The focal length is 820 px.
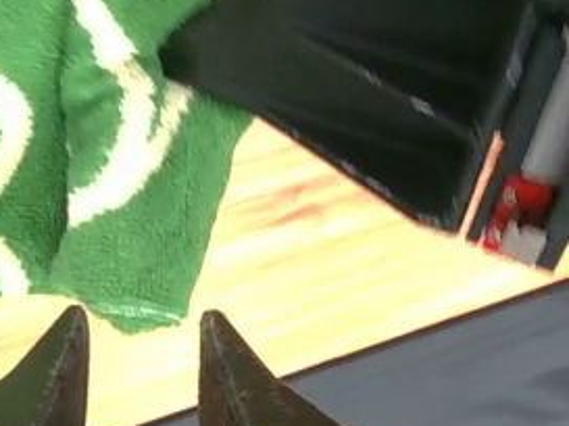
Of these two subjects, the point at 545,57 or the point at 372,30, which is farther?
the point at 372,30

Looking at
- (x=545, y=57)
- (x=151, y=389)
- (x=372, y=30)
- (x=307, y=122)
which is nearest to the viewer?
(x=545, y=57)

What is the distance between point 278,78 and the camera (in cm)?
17.6

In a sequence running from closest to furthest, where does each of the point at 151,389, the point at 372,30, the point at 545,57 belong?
the point at 545,57 → the point at 372,30 → the point at 151,389

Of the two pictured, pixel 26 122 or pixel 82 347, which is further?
pixel 26 122

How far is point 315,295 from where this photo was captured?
271 millimetres

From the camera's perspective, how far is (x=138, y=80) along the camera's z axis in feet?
0.606

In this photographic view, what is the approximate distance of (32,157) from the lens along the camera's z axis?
18.7cm

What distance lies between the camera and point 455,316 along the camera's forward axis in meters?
0.303

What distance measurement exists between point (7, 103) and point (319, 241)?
11.6 cm

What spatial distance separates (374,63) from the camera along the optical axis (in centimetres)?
16.4

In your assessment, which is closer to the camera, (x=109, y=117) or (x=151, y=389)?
(x=109, y=117)

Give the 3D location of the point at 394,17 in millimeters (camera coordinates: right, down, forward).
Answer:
(20, -36, 156)

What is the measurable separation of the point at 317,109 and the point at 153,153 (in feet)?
0.134

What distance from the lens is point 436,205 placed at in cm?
16.8

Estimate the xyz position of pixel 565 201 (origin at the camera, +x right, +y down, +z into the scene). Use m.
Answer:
(0.045, -0.002, 0.142)

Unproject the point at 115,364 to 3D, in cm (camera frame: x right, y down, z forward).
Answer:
(-5.2, 4.7, 24.6)

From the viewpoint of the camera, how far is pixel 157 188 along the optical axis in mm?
194

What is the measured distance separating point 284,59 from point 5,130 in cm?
6.7

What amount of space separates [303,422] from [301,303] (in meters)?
0.173

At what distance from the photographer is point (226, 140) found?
204 millimetres

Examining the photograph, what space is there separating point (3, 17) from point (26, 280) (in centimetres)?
6.4

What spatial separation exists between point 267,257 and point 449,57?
0.114m
